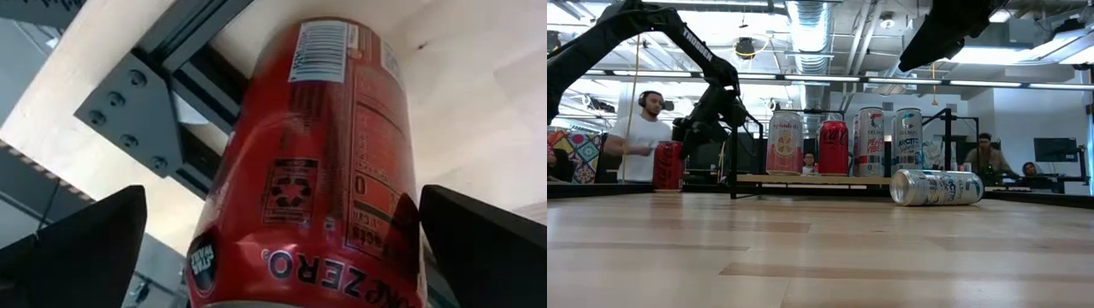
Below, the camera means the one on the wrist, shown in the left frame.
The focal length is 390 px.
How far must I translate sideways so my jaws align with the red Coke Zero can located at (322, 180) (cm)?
right by 0.9 centimetres
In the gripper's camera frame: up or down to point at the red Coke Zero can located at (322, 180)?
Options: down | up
up
